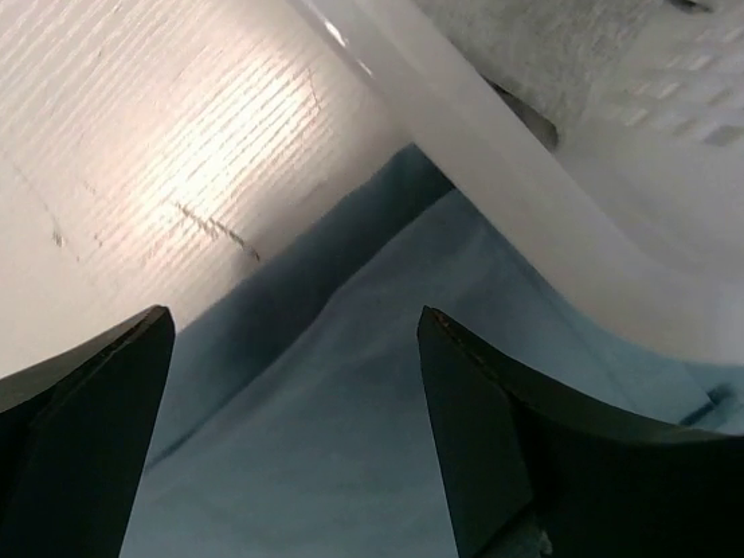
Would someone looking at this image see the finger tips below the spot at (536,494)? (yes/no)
no
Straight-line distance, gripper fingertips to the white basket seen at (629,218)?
about 8.6 cm
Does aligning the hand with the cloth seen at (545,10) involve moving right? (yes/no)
yes
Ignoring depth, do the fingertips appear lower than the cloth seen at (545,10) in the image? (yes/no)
yes
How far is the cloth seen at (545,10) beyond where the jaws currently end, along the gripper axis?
about 6.4 cm
